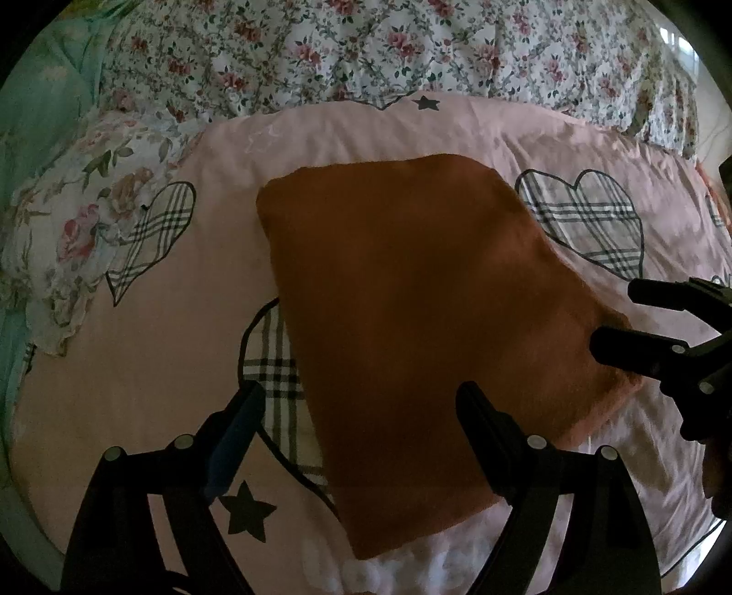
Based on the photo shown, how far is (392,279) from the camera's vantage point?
0.20 metres

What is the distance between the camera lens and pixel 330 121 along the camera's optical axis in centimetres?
34.4

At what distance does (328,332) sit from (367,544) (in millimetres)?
143

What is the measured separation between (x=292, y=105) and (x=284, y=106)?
0.01 m

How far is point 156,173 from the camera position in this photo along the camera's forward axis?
33.4 centimetres

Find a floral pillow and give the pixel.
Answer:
[78,229]

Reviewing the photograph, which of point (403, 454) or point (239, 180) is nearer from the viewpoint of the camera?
point (403, 454)

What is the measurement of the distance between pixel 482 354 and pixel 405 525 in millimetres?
117

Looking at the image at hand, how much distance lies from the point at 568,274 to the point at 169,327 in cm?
36.6

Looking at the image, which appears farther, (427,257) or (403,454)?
(427,257)

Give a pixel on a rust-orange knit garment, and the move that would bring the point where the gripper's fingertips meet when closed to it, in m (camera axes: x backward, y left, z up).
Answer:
(412, 311), offset (-0.059, -0.035, 0.032)

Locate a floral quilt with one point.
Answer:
(412, 51)

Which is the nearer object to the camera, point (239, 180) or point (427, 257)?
point (427, 257)

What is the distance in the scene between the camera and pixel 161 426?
0.608ft

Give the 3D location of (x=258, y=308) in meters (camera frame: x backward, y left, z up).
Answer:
(-0.236, 0.089, 0.000)

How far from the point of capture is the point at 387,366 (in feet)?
0.58

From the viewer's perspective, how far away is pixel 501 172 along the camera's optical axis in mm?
289

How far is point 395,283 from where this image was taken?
202 mm

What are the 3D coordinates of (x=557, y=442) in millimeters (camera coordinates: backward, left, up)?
(-132, -124, -85)

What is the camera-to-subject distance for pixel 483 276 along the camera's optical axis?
7.68 inches
